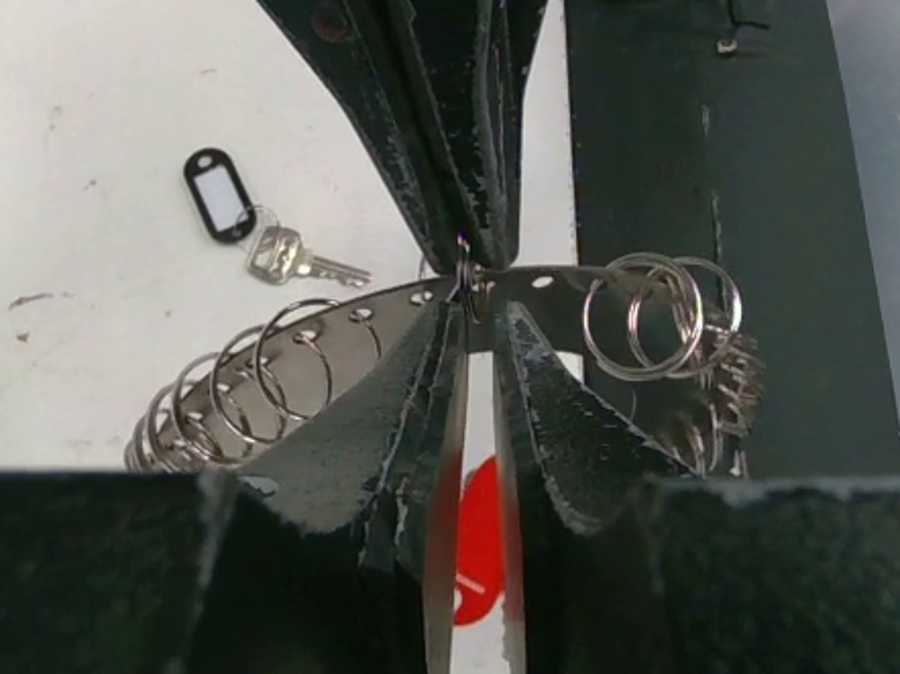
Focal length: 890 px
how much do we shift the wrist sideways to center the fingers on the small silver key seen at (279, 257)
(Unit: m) 0.084 meters left.
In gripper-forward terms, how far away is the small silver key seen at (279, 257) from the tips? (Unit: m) About 0.138 meters.
